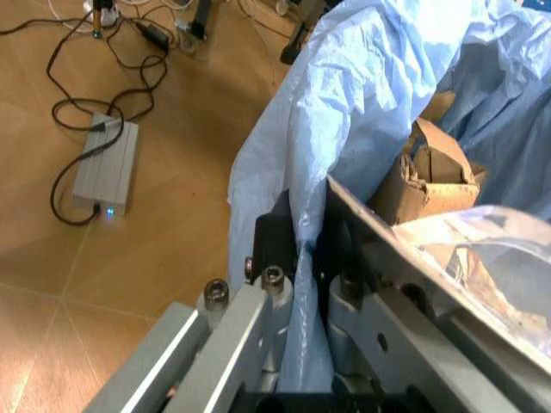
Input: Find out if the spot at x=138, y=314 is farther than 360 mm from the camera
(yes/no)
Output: yes
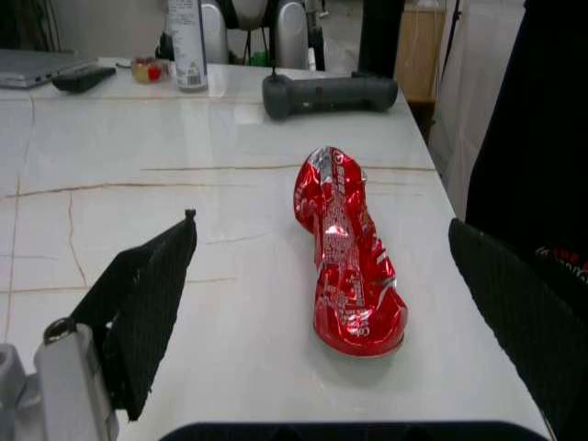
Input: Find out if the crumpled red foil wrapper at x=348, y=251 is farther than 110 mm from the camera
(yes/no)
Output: yes
